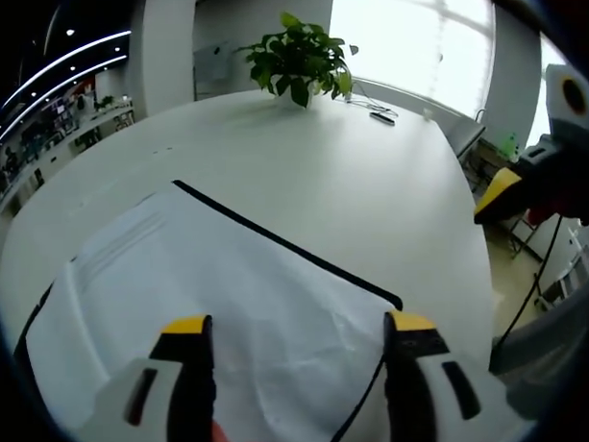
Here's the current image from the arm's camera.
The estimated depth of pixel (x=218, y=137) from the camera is 389 millimetres.
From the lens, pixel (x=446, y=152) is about 515 millimetres away.
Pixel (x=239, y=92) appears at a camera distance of 1012 millimetres.
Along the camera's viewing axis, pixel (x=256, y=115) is 535 millimetres out.
